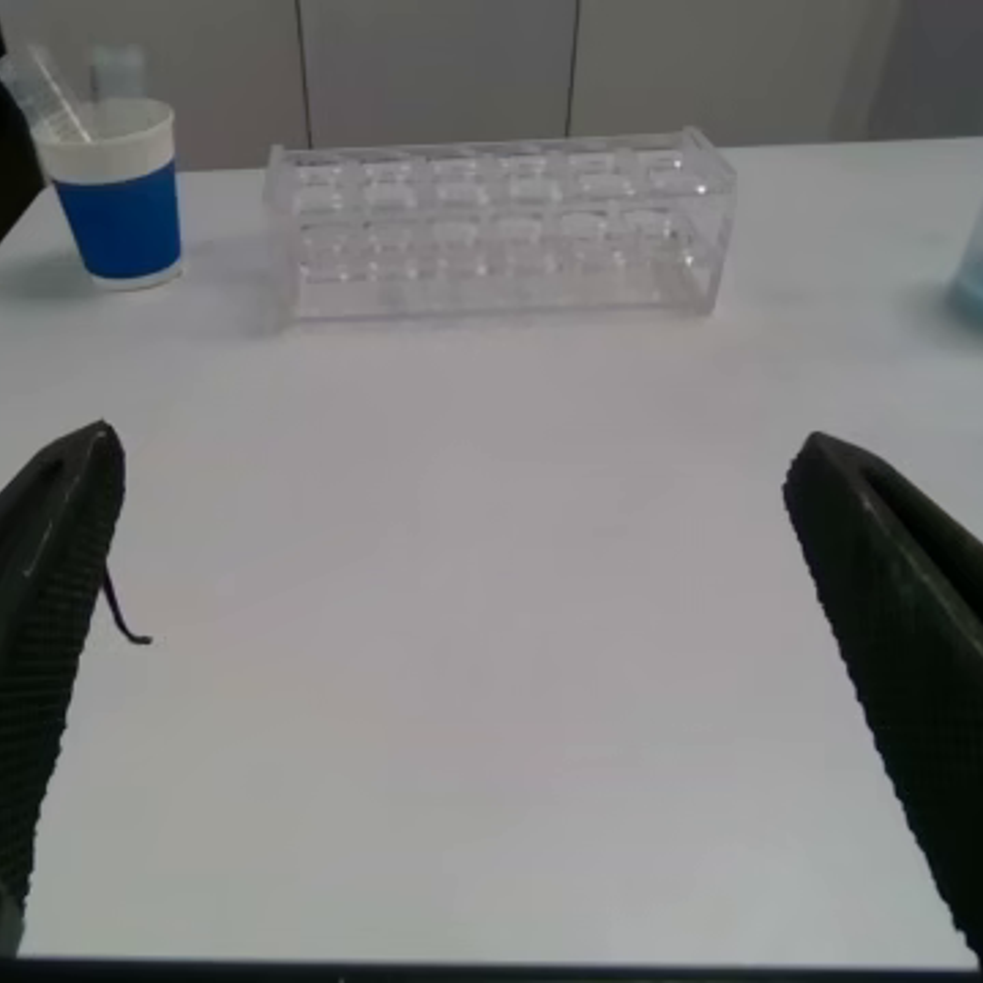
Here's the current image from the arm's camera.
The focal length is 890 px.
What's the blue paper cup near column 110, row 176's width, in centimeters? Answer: About 6.3 centimeters
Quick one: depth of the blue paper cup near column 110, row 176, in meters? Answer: About 0.476 meters
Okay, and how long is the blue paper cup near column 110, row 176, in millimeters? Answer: About 105 millimeters
